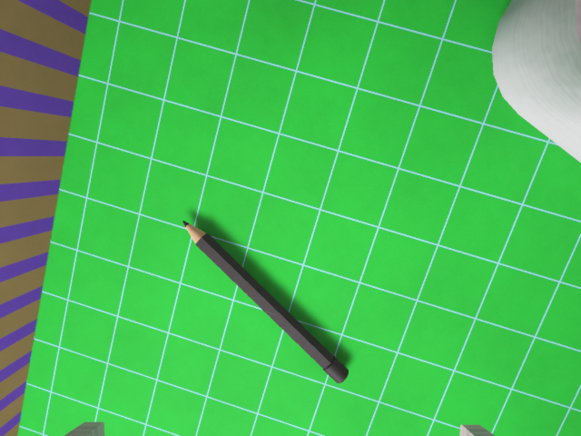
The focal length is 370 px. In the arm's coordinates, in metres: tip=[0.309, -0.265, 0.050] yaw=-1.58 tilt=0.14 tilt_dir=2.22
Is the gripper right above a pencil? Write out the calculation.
Pencil: pixel (268, 303)
Where the gripper would land: (307, 290)
Error right in the picture ≈ -0.023 m
Error up in the picture ≈ -0.006 m
Picture right, in the arm's axes = (cos(yaw), sin(yaw)) = (cos(-1.58), sin(-1.58)) = (-0.009, -1.000)
Picture up, in the arm's axes = (-sin(yaw), cos(yaw)) = (1.000, -0.009)
Move = error right * picture right + error up * picture up = -0.023 * (-0.009, -1.000) + (-0.006) * (1.000, -0.009) = (-0.006, 0.023) m
Goal = tip + move = (0.309, -0.265) + (-0.006, 0.023) = (0.303, -0.242) m
Distance to move = sqrt((-0.006)^2 + 0.023^2) = 0.024 m
Lined up (within 0.02 m)? 0.024 >= 0.02, so no
